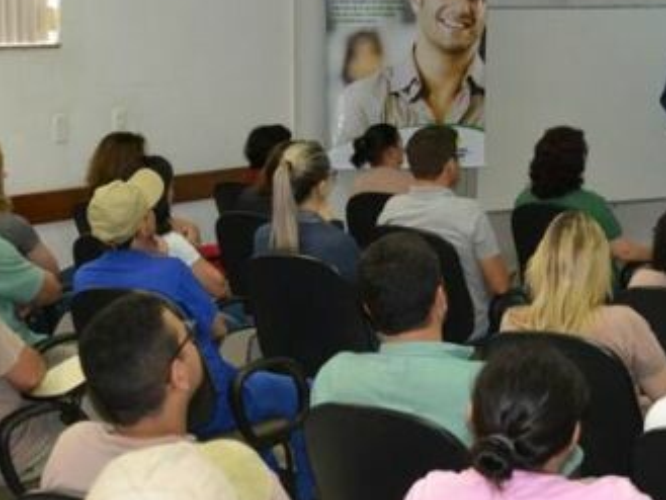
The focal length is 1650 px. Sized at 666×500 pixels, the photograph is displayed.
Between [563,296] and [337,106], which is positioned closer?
[563,296]

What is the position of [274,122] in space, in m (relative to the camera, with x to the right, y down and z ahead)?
(-0.33, -0.72, 9.33)

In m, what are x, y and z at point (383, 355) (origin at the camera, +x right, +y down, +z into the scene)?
(0.11, 0.22, 3.43)

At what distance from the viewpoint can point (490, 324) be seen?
19.2ft

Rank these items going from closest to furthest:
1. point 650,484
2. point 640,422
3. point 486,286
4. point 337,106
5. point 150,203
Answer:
point 650,484
point 640,422
point 150,203
point 486,286
point 337,106

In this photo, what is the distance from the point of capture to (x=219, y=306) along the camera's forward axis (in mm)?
5854

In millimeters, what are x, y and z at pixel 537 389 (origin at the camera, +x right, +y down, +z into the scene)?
(307, 210, 2472)

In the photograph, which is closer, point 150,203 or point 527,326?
point 527,326

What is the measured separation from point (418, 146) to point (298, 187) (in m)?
0.49

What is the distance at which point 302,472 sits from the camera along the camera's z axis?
4.42 metres

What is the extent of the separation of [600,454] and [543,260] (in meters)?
0.50

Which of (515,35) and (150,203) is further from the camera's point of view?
(515,35)

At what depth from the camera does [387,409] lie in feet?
10.1

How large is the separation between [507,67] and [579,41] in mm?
520

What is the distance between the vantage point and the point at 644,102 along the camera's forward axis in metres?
10.7

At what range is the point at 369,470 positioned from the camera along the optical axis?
321 cm

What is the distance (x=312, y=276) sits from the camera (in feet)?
16.6

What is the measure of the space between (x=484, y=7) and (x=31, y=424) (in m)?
6.31

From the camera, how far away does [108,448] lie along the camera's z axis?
3039 millimetres

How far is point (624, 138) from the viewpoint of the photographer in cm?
1070

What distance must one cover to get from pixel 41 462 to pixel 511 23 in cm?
678

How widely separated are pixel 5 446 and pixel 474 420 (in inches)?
69.6

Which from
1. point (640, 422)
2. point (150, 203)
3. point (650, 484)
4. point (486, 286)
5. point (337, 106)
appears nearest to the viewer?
point (650, 484)
